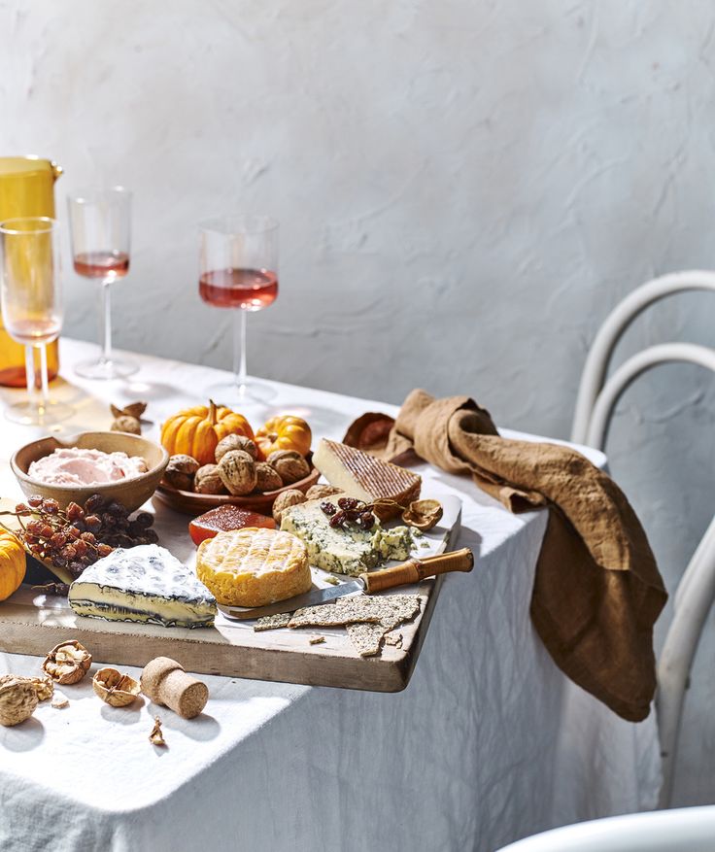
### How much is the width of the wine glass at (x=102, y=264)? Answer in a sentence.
I'd estimate 0.2 feet.

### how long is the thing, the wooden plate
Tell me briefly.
Somewhere around 0.5 feet.

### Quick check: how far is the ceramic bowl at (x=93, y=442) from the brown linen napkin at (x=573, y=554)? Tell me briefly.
Around 1.6 feet.

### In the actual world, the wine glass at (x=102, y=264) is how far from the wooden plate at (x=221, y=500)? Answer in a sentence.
The distance is about 1.6 feet.

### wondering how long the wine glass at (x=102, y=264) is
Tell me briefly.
Probably 0.7 feet.

